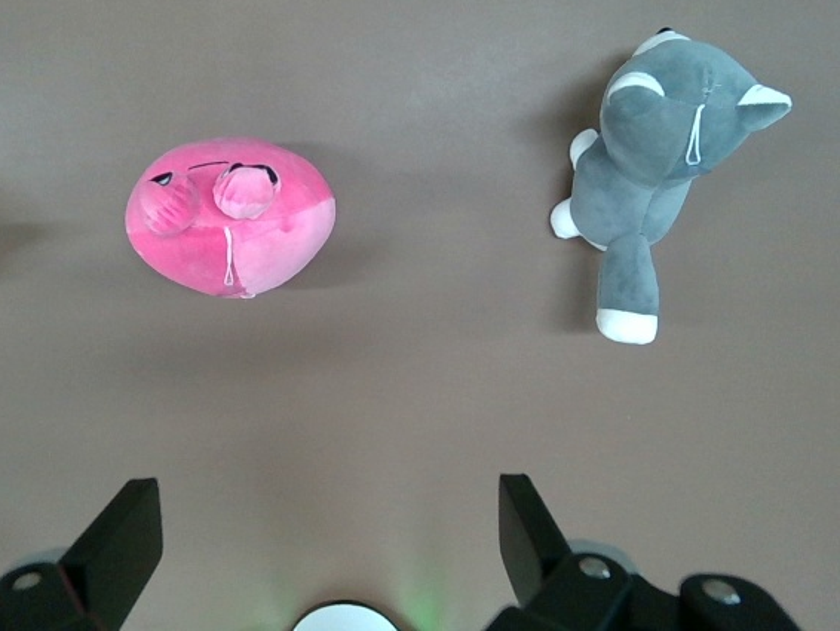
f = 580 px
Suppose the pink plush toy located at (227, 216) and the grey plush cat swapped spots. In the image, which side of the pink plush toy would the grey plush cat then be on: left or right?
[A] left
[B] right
A
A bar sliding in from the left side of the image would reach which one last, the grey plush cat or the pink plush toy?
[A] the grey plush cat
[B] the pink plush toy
A
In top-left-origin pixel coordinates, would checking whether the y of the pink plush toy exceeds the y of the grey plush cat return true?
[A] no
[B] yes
B
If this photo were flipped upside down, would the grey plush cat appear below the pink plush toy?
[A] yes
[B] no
A
